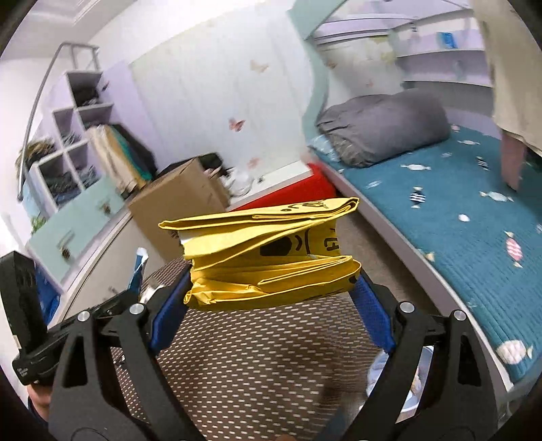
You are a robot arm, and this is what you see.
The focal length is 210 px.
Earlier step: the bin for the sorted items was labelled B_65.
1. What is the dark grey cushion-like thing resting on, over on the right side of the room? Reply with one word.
Bed
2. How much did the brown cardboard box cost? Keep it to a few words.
Can't tell from the photo.
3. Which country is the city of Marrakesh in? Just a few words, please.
Morocco
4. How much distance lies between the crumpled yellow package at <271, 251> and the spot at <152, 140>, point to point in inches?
~69.5 inches
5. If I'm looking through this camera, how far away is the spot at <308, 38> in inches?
~47.3 inches
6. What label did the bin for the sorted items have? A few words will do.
B_65
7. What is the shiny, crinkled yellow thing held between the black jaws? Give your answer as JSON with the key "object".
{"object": "package"}
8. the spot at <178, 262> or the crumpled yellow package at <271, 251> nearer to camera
the crumpled yellow package at <271, 251>
